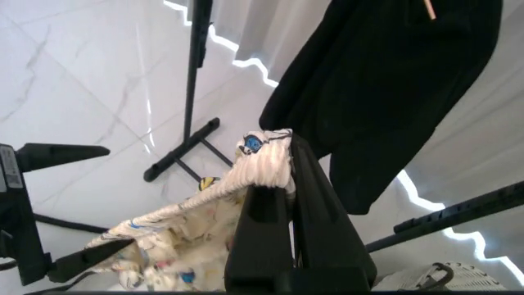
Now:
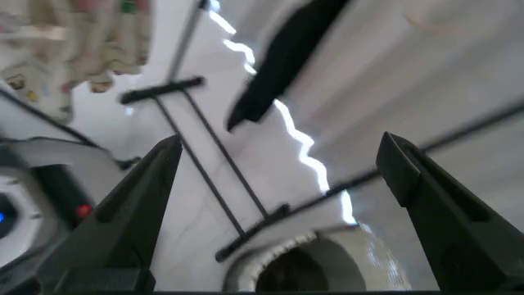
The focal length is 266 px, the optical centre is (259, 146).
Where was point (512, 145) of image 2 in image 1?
out of view
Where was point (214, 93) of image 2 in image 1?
[232, 129]
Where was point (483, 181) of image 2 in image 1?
out of view
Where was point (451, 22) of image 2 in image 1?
out of view
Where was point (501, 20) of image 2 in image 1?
out of view
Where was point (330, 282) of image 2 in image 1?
out of view
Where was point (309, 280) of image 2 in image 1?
out of view
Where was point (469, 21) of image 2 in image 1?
out of view
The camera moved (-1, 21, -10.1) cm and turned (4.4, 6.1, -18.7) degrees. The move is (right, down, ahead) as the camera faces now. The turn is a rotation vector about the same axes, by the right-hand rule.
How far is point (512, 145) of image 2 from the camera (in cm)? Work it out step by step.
Match in image 1: out of view, so can't triangulate
Estimated depth ≈ 84.5 cm
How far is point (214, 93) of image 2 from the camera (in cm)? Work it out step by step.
Match in image 1: (232, 129)
Lens distortion: small
With the camera's turn undone = (232, 129) rotated by (-4.4, -6.1, 18.7) degrees = (207, 137)
Shift in y = 137 - 93 = 44 px
Pixels from centre = 137 - 146 = -9 px
Depth = (focal length × move down - pixels from centre × move ahead) / shift = (266 × 21 - (-9) × (-10.1)) / 44 = (5586 - 90.9) / 44 = 5495.1 / 44 = 124.9 cm
